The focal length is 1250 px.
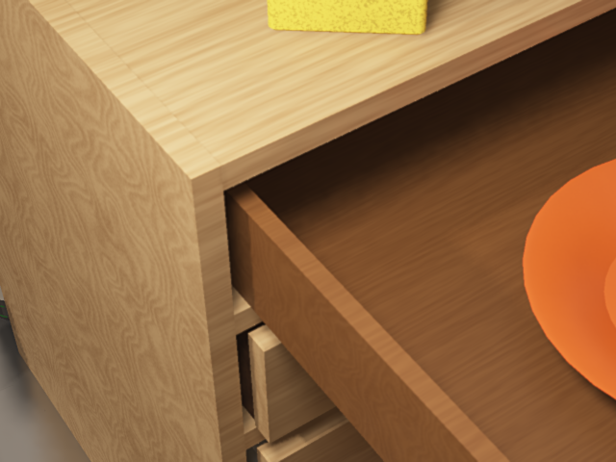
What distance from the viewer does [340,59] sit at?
487 mm

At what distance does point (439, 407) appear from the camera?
402mm

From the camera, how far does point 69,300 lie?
697 mm

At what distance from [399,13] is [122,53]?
0.110 m

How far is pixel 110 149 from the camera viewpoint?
0.508m

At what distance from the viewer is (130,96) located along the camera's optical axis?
47.2 centimetres

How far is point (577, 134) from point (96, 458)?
1.380ft

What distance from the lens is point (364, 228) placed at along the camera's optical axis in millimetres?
532

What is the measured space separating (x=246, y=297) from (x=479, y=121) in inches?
5.89

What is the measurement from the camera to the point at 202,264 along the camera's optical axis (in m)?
0.472

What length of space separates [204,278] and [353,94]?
90 millimetres

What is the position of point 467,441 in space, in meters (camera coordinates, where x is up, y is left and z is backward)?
(-0.066, -0.050, -0.392)

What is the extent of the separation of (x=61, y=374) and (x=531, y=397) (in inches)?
16.81

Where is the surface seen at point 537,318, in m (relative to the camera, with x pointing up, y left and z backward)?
(-0.033, -0.086, -0.473)

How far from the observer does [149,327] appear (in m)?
0.574

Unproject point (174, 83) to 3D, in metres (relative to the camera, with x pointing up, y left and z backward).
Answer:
(0.057, 0.051, -0.478)

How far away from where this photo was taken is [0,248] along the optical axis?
81.2cm
